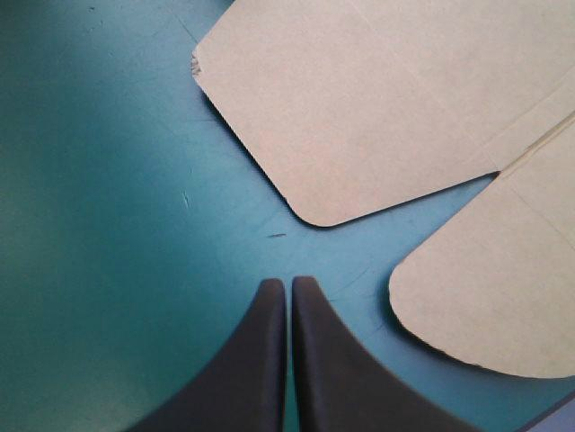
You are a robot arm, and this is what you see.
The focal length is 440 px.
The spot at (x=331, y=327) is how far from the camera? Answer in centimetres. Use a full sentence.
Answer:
The distance between the lens and the spot at (x=331, y=327) is 8.9cm.
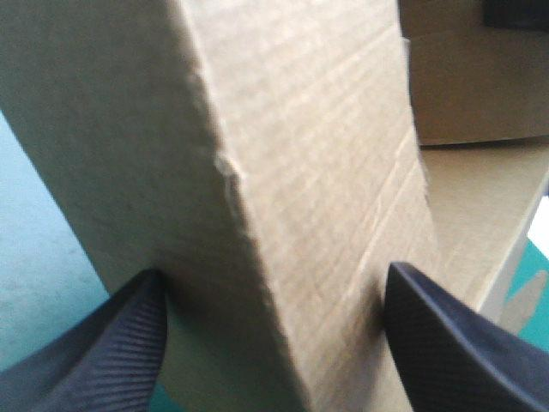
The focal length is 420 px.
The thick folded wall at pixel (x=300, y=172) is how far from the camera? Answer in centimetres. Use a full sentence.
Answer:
The distance between the lens and the thick folded wall at pixel (x=300, y=172) is 9.3cm.
